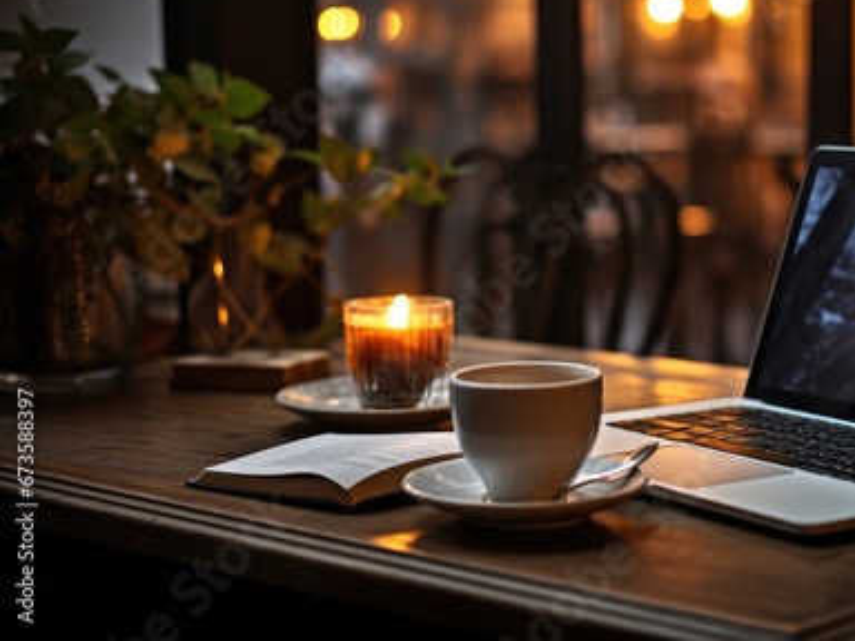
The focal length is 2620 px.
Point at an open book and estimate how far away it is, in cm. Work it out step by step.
Location: (330, 468)
Edges: (188, 484), (459, 452)
Apparent span = √((459 − 188)² + (484 − 452)²) = 273 px
Real span ≈ 16.9 cm
Distance = focal length × real span ÷ apparent span = 2620 × 16.9 ÷ 273 = 162.2 cm
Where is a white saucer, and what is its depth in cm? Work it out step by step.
Location: (513, 513)
Edges: (404, 488), (640, 490)
Apparent span = √((640 − 404)² + (490 − 488)²) = 236 px
Real span ≈ 13.7 cm
Distance = focal length × real span ÷ apparent span = 2620 × 13.7 ÷ 236 = 152.1 cm
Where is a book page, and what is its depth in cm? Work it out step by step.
Location: (344, 455)
Edges: (208, 468), (457, 444)
Apparent span = √((457 − 208)² + (468 − 444)²) = 250 px
Real span ≈ 15.8 cm
Distance = focal length × real span ÷ apparent span = 2620 × 15.8 ÷ 250 = 165.6 cm
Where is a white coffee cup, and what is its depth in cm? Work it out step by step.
Location: (526, 423)
Edges: (459, 441), (602, 403)
Apparent span = √((602 − 459)² + (441 − 403)²) = 148 px
Real span ≈ 8.5 cm
Distance = focal length × real span ÷ apparent span = 2620 × 8.5 ÷ 148 = 150.5 cm
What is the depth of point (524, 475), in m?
1.510
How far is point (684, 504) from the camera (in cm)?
155.2
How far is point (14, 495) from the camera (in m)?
1.703
